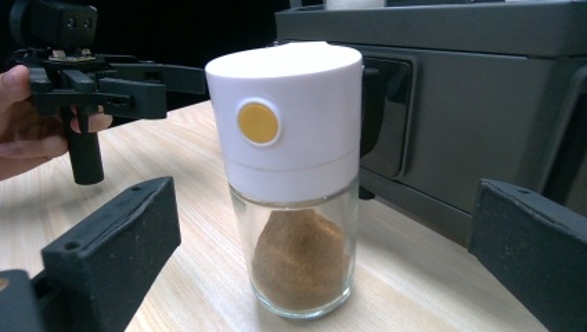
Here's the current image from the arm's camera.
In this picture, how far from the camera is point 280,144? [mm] 99 mm
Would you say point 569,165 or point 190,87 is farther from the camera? point 190,87
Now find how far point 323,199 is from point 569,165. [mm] 111 mm
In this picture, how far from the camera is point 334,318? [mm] 153 mm
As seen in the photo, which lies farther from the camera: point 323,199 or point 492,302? point 492,302
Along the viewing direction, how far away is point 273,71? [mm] 91 mm
